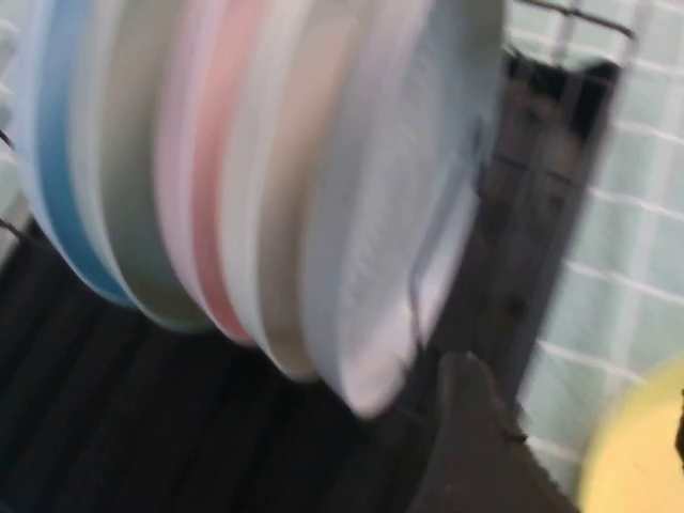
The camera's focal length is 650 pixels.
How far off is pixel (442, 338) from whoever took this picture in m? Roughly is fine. Roughly 0.34m.
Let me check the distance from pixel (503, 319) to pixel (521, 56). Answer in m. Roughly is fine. Roughly 0.17m.
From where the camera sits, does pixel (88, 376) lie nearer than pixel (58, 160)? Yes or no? No.
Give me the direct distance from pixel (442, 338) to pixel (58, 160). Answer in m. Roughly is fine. Roughly 0.21m.
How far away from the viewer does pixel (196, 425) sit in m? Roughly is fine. Roughly 0.35m.
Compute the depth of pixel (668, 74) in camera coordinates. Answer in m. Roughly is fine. Roughly 0.39m.
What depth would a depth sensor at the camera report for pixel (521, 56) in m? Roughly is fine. Roughly 0.40m.
